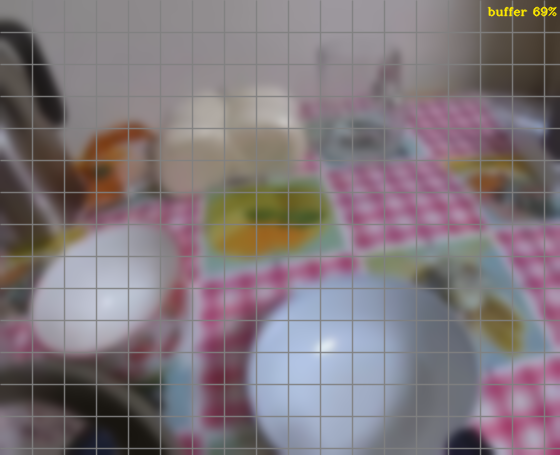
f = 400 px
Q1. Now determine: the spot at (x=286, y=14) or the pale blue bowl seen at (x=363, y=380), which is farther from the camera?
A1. The spot at (x=286, y=14).

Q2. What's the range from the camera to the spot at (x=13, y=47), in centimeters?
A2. Around 26.8 cm.

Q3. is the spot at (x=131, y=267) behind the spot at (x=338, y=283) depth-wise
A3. Yes.

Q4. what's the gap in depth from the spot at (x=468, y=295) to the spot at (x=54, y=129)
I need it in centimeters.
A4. Around 11.8 cm.

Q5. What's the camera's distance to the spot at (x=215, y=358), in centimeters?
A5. Around 24.9 cm.

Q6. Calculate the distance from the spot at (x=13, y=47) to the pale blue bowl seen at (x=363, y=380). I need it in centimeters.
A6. Around 38.1 cm.

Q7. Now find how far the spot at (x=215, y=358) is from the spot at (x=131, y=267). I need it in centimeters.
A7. Around 9.8 cm.

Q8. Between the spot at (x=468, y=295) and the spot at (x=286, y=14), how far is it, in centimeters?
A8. Around 41.5 cm.

